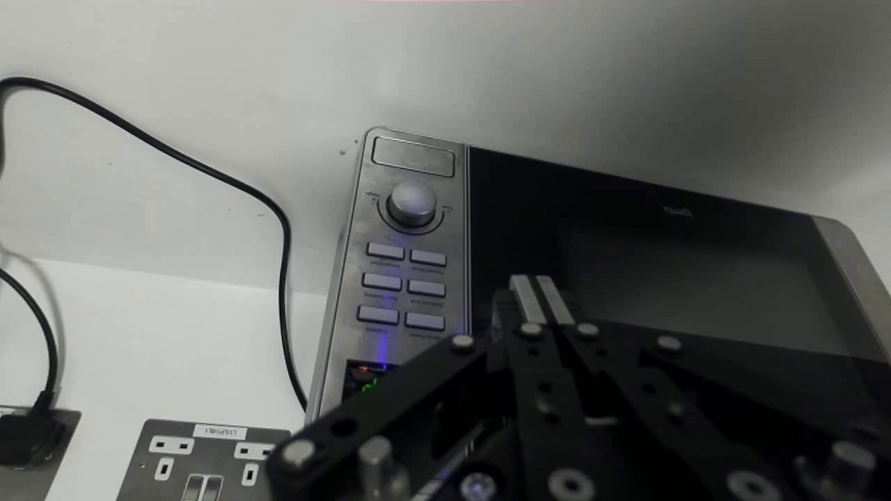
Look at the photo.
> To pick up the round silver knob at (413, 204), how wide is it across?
~3.1 cm
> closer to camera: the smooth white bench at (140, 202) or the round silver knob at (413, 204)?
the round silver knob
